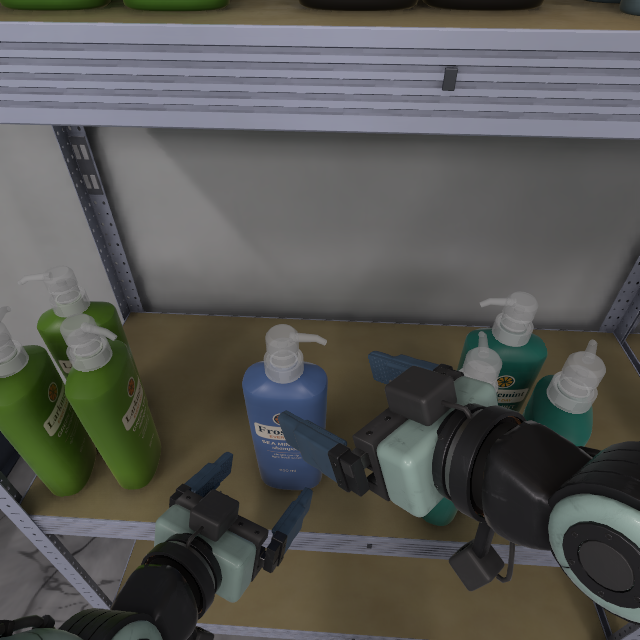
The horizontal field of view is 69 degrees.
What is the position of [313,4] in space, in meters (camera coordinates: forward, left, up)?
(0.246, 0.003, 0.169)

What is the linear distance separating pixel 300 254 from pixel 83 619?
58.4cm

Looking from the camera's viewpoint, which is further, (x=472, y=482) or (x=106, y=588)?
(x=106, y=588)

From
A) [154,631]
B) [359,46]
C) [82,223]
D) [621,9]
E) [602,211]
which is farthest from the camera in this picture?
[82,223]

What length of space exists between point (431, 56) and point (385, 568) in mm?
924

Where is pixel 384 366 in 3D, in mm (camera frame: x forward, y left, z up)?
(412, -58, -42)

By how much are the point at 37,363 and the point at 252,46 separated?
0.438m

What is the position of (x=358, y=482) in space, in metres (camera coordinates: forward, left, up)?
(0.302, -0.025, -0.107)

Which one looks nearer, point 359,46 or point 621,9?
point 359,46

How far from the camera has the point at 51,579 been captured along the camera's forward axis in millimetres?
966

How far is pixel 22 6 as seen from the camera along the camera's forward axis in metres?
0.242

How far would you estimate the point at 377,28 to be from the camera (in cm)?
21.2

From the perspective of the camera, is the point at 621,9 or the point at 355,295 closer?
the point at 621,9

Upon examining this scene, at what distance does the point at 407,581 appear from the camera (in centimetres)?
88.7

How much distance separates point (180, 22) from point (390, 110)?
0.110 meters

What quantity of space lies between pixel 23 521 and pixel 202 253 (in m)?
0.465

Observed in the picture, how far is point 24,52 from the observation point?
22.7cm

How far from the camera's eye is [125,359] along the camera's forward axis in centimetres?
51.8

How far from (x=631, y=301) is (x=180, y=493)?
0.780 m

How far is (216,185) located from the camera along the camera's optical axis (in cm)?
72.0

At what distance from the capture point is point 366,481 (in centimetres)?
30.7

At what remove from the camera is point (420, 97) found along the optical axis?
231mm

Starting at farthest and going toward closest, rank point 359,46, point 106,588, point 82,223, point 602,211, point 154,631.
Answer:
1. point 106,588
2. point 82,223
3. point 602,211
4. point 154,631
5. point 359,46
